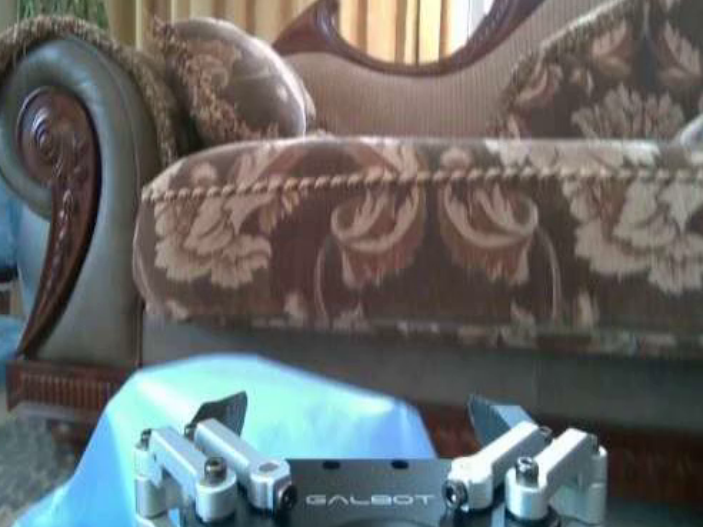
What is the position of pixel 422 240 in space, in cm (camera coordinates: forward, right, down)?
(65.5, 9.8, -2.4)

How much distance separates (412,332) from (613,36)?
98.5 centimetres

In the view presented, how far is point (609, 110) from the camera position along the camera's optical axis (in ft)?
3.870

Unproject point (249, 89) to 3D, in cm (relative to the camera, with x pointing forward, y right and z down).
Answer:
(85.0, -19.0, -24.3)

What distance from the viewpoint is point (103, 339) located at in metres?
0.807

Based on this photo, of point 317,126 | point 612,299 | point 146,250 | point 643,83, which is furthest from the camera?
point 317,126

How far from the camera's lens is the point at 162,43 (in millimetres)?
833

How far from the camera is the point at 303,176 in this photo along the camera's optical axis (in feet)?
2.258

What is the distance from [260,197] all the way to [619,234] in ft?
1.619

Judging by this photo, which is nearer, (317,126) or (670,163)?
(670,163)

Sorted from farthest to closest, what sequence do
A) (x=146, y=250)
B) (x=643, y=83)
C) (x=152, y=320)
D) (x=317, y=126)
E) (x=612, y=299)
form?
1. (x=317, y=126)
2. (x=643, y=83)
3. (x=152, y=320)
4. (x=146, y=250)
5. (x=612, y=299)

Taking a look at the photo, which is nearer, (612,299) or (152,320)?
(612,299)

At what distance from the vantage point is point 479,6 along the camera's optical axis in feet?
6.758

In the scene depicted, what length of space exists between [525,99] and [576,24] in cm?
24.5

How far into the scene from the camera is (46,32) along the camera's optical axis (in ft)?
2.500

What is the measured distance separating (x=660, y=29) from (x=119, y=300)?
1.378 meters

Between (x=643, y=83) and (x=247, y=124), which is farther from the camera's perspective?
(x=643, y=83)

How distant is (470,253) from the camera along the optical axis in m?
0.645

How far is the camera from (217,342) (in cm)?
78.2

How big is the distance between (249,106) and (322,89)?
0.749 metres

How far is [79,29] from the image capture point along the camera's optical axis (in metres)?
0.769

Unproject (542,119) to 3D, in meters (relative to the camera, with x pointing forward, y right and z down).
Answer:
(1.197, 0.484, -0.276)

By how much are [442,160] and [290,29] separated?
113.7 cm
